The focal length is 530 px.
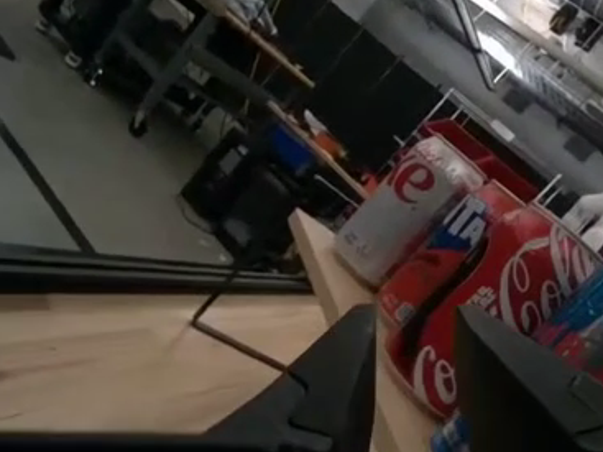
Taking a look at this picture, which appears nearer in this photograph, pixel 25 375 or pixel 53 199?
pixel 25 375

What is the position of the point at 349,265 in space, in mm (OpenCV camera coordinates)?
(37, 30, 404)

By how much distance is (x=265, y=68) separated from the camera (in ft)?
13.838

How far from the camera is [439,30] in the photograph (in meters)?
4.749

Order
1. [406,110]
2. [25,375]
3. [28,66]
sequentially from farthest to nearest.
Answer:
[406,110], [28,66], [25,375]

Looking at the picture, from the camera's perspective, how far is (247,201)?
3.227 metres

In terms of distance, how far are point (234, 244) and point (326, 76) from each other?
1.767 metres

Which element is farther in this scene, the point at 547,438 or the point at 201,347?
the point at 201,347

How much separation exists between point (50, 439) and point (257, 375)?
476mm

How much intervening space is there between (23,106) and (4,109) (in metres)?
0.173

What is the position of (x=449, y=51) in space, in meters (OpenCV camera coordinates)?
(1.343, -1.577, 4.716)

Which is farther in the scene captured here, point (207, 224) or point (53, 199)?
point (207, 224)

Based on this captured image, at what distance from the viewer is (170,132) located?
13.711 feet

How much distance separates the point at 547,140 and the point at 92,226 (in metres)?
3.729

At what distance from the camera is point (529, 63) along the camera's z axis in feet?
14.342

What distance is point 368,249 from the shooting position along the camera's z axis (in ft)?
1.291

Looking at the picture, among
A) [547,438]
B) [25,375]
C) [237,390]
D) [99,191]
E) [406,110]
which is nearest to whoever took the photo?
[547,438]

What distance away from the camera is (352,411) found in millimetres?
68

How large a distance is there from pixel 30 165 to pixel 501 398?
2.657 meters

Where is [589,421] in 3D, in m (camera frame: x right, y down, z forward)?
(0.033, 0.023, 0.057)

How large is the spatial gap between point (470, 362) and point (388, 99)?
14.140ft

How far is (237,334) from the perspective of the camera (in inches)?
21.05

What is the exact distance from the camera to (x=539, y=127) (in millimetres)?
4457
